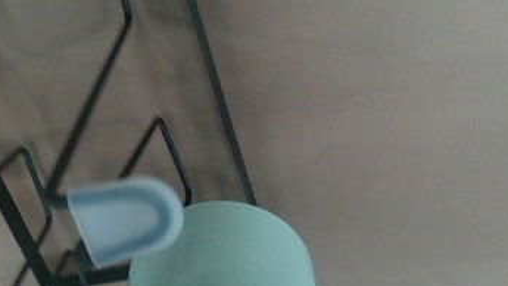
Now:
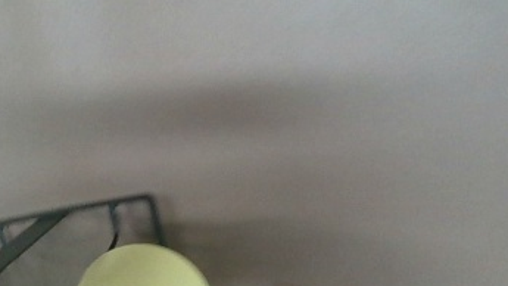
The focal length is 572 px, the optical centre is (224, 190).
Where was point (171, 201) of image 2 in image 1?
out of view
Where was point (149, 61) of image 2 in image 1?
out of view
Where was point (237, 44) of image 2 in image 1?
out of view
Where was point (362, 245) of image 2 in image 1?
out of view
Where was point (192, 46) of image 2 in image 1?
out of view
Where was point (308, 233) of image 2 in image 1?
out of view
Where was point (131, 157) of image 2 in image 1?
out of view
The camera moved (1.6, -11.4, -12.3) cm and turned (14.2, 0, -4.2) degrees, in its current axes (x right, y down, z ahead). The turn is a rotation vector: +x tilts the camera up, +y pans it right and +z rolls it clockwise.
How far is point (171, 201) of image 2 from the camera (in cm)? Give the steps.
Match in image 1: out of view, so can't triangulate
Depth ≈ 36.7 cm
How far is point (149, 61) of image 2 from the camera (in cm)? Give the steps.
Match in image 1: out of view, so can't triangulate
Depth ≈ 34.5 cm
